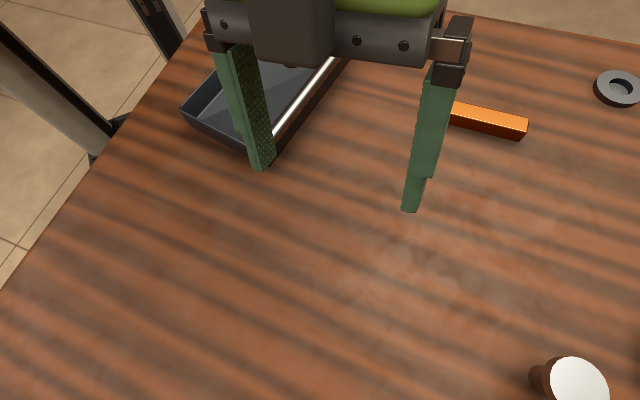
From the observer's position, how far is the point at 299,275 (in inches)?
13.42

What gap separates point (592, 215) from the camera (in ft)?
1.123

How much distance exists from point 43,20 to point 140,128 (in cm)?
200.2

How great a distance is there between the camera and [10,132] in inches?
57.32

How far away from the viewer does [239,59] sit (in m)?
0.200

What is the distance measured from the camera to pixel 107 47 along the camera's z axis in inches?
64.17

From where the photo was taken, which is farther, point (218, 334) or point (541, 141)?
point (541, 141)

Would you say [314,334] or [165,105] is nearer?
[314,334]

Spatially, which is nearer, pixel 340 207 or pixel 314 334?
pixel 314 334

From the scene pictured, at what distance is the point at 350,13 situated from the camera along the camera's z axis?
13.9 centimetres

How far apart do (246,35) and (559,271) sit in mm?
349

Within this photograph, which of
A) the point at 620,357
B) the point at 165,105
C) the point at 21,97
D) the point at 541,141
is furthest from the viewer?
the point at 21,97

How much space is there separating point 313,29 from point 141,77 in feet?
5.585

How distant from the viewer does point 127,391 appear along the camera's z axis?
1.016 ft

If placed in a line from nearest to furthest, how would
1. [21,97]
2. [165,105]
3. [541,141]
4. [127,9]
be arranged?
[541,141] < [165,105] < [21,97] < [127,9]

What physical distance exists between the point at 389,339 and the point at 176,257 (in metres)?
0.237

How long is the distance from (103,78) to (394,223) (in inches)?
67.85

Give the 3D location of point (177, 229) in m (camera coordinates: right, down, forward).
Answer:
(-0.161, 0.033, 0.373)

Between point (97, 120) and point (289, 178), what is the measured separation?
0.873 metres

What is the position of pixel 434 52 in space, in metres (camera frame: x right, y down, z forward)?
(0.050, -0.065, 0.145)

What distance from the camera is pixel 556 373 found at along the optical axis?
0.246m

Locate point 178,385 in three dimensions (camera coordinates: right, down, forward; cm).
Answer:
(-13.2, 17.4, 30.8)

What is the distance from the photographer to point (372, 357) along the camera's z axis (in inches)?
12.01
